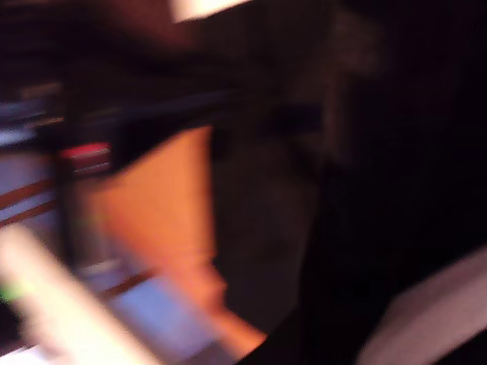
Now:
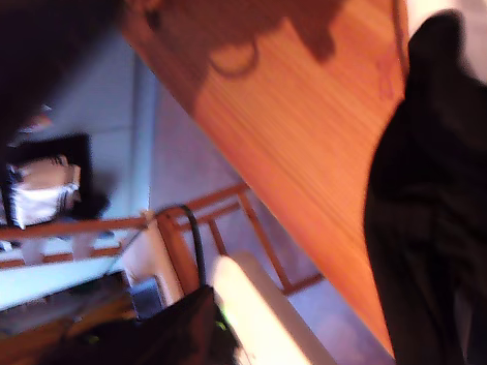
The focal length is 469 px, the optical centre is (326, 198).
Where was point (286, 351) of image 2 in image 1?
[76, 312]
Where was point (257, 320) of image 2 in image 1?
[43, 287]
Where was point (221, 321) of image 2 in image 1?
[6, 297]
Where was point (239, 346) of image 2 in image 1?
[28, 320]
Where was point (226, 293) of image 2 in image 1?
[8, 266]
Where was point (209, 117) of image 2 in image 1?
out of view
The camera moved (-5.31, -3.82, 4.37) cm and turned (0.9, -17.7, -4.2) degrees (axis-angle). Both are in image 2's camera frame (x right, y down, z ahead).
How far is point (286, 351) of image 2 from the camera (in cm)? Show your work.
In image 1: (76, 312)
Lens distortion: small
Without the rotation = (76, 312) rotated by (-0.9, 17.7, 4.2) degrees = (233, 296)
Shift in y = 296 - 351 = -55 px
Pixels from centre = 296 - 198 = 98 px
Depth = (focal length · move down - pixels from centre · move ahead) / shift = (469 · (-3.82) - 98 · 4.37) / (-55) = (-1791.58 - 428.26) / (-55) = -2219.84 / (-55) = 40.4 cm
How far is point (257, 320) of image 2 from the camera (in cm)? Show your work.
In image 1: (43, 287)
Lens distortion: small
Without the rotation = (43, 287) rotated by (-0.9, 17.7, 4.2) degrees = (209, 270)
Shift in y = 270 - 320 = -50 px
Pixels from centre = 270 - 198 = 72 px
Depth = (focal length · move down - pixels from centre · move ahead) / shift = (469 · (-3.82) - 72 · 4.37) / (-50) = (-1791.58 - 314.64) / (-50) = -2106.22 / (-50) = 42.1 cm
